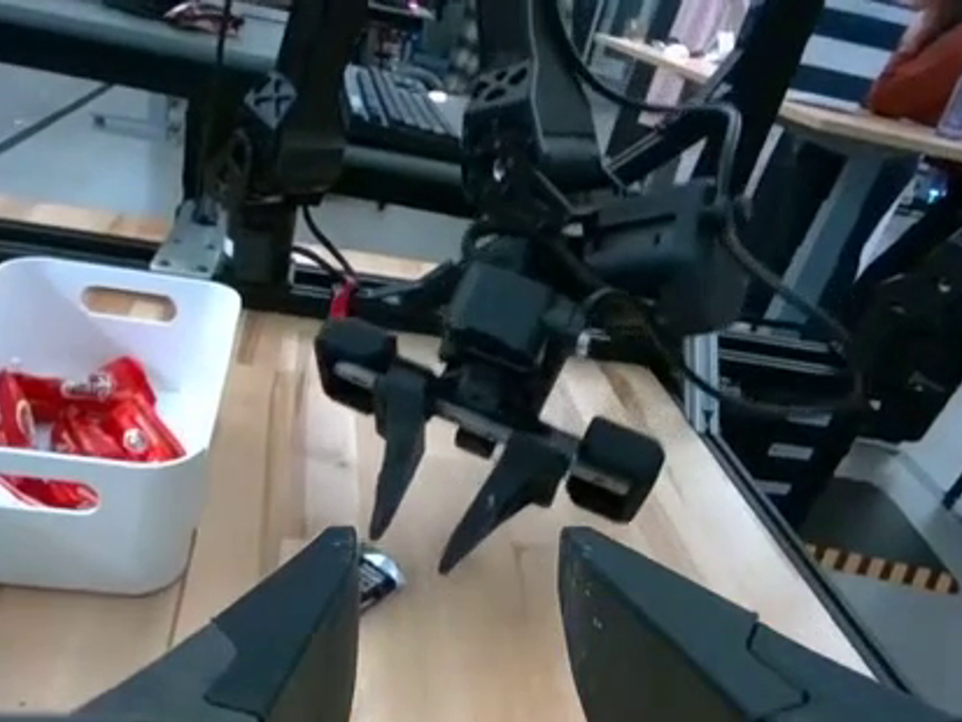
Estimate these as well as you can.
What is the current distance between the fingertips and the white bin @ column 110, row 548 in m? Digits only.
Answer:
0.26
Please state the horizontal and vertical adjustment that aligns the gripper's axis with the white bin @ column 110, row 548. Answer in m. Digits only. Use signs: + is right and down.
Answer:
-0.13, 0.11
